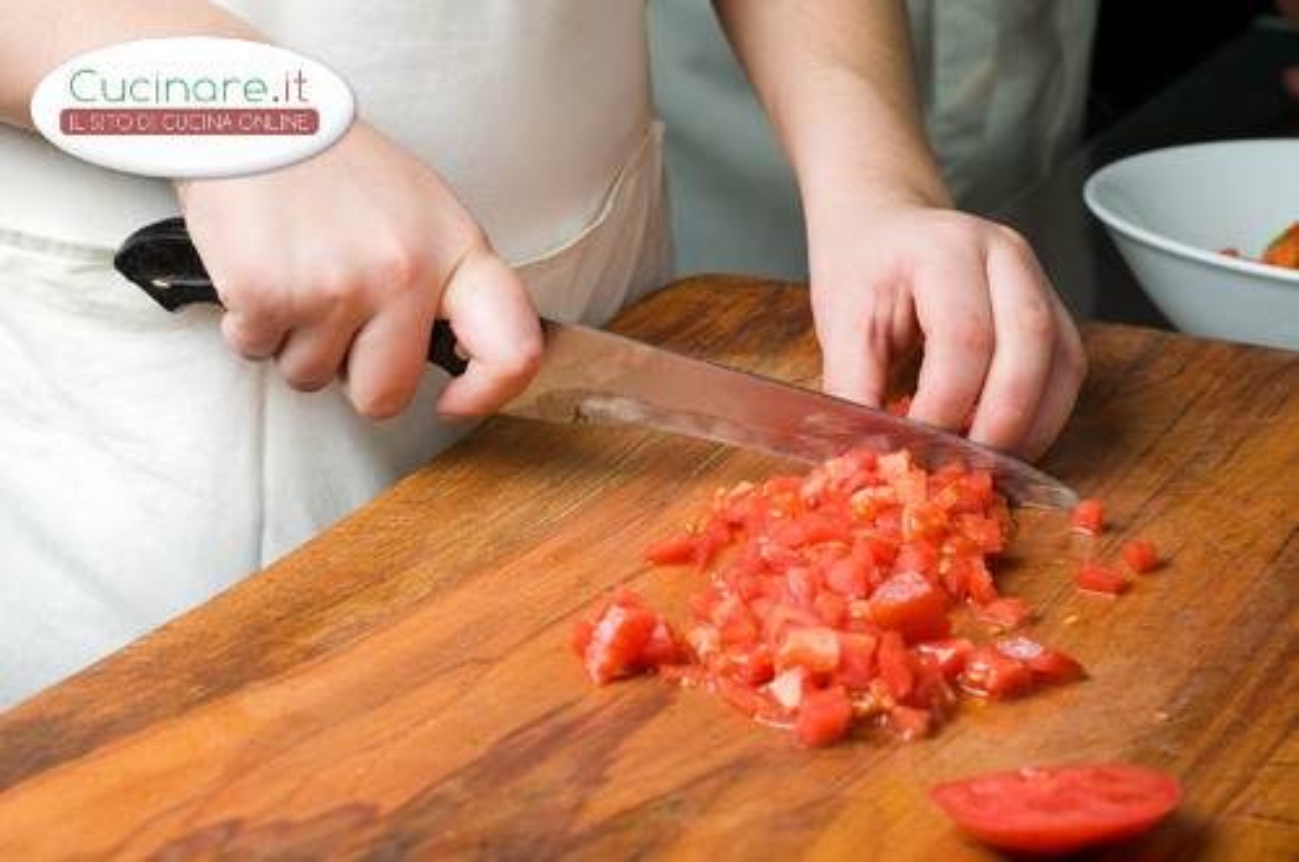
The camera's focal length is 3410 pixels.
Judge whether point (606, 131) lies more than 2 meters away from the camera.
no
